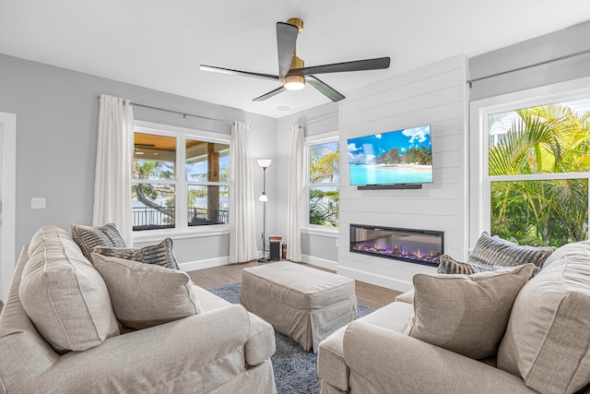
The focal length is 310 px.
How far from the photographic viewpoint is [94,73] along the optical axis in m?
3.70

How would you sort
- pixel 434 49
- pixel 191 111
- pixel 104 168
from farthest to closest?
pixel 191 111 > pixel 104 168 > pixel 434 49

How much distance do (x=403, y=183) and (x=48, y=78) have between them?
13.8 ft

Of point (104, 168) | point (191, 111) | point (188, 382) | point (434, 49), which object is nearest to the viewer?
point (188, 382)

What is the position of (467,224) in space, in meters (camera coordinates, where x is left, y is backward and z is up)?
(-1.81, -3.22, -0.29)

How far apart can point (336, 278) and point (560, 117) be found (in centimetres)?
253

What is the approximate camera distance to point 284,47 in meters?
2.20

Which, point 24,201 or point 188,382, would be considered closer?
point 188,382

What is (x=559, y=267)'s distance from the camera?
3.73ft

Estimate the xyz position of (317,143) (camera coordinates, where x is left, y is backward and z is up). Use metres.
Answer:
(-0.38, -5.13, 0.89)

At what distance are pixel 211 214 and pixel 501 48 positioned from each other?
14.2 ft

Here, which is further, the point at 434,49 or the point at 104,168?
the point at 104,168

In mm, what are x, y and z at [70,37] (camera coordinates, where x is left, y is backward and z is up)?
(2098, -2871, 1491)

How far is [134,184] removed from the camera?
4219mm

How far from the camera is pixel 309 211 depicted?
5250 mm

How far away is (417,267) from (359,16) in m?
2.66

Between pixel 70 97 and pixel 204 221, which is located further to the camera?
pixel 204 221

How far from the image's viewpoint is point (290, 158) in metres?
5.18

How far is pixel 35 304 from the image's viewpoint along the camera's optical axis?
100 centimetres

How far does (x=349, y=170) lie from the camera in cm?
416

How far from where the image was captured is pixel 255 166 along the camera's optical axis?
5.47 meters

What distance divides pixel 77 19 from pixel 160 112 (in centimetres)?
178

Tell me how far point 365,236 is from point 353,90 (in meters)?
1.98
